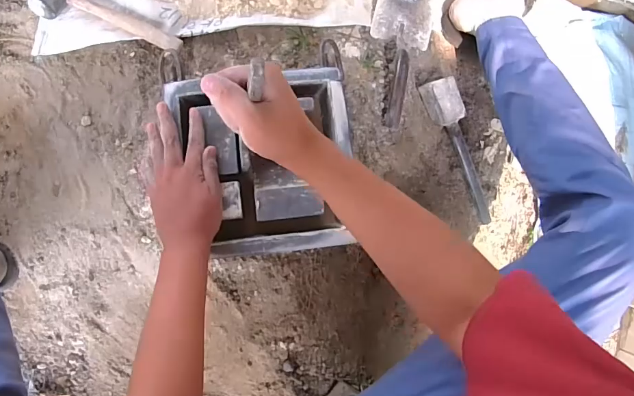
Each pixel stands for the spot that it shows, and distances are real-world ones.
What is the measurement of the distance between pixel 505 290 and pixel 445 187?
41.0 centimetres

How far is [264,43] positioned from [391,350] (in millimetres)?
580

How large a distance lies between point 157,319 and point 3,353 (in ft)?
0.814

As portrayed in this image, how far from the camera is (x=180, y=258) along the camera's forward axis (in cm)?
45.8

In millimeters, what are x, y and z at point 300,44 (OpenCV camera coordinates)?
(-23, -256, 674)

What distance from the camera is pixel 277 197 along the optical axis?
1.781 feet

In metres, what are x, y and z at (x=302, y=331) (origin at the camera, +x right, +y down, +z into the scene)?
(-0.021, 0.217, 0.666)

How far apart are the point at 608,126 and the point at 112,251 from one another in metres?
1.064

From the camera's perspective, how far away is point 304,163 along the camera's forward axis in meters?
0.386

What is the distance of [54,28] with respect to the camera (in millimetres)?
590

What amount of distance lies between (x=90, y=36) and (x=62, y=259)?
39.0 cm

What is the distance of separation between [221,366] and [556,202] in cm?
58.4

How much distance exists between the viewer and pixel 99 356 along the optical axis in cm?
63.4

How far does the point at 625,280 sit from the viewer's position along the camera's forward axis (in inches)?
16.18

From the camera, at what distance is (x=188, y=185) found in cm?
50.2

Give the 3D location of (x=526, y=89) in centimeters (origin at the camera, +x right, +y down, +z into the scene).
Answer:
(32.2, -16.4, 57.0)

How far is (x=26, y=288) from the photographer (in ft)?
2.008

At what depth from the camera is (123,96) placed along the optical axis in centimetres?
63.9
